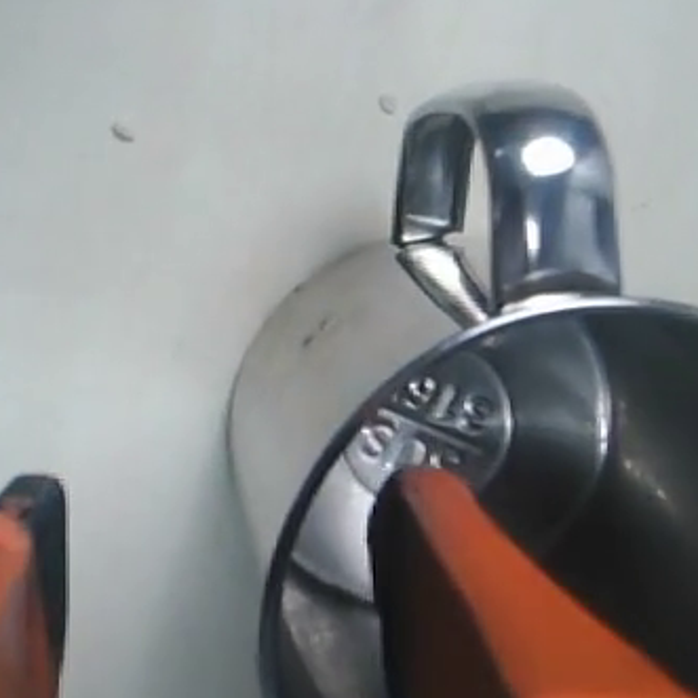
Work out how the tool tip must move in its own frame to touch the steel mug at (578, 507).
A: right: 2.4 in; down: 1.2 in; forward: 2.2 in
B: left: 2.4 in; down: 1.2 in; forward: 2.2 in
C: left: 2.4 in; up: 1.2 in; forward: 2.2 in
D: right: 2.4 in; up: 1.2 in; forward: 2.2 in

A

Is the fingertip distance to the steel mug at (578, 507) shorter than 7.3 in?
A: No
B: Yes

B

